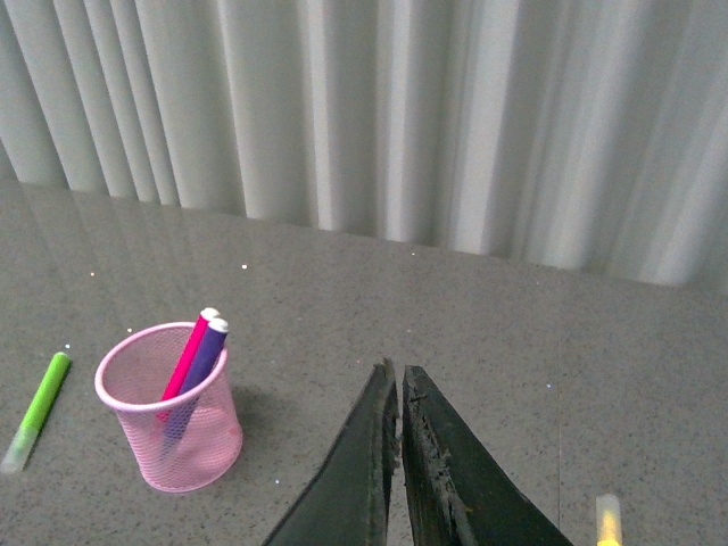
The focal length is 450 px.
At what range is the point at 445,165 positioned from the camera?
25.60 inches

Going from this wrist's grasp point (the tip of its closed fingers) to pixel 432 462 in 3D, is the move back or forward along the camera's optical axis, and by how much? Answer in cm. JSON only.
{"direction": "back", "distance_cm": 2.7}

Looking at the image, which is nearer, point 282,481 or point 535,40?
point 282,481

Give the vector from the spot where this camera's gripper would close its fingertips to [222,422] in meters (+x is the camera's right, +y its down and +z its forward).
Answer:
(-0.113, 0.085, 0.236)

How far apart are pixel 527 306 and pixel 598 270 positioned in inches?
7.18

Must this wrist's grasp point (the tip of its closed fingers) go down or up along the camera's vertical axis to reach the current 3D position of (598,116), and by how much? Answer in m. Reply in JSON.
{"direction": "up", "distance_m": 0.218}

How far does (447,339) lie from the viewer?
0.490 meters

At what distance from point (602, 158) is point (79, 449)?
2.079 feet

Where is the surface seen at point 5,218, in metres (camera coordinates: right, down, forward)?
(-0.603, -0.101, 0.754)

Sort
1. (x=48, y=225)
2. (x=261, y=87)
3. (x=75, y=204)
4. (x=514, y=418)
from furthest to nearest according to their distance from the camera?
1. (x=75, y=204)
2. (x=48, y=225)
3. (x=261, y=87)
4. (x=514, y=418)

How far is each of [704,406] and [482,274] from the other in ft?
0.921

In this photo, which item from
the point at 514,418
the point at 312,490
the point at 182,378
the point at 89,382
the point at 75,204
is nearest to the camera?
the point at 312,490

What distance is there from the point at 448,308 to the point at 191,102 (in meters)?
0.506

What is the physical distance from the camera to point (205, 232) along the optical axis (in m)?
0.713

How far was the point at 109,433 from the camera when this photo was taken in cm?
37.9

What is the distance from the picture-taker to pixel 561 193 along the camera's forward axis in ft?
1.999

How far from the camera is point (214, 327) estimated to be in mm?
319

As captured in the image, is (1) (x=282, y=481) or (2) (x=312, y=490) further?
(1) (x=282, y=481)

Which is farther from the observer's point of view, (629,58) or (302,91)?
(302,91)

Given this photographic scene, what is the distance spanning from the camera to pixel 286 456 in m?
0.363

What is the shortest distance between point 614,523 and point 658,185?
17.32 inches

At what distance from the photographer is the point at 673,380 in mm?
437

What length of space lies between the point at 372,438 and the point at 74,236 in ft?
2.553

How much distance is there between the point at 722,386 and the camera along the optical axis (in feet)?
1.416

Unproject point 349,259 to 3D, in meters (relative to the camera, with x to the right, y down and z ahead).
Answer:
(-0.020, -0.027, 0.642)

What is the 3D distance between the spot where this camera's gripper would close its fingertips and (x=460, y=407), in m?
0.331

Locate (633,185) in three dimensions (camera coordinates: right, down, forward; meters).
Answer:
(0.351, -0.121, 0.586)
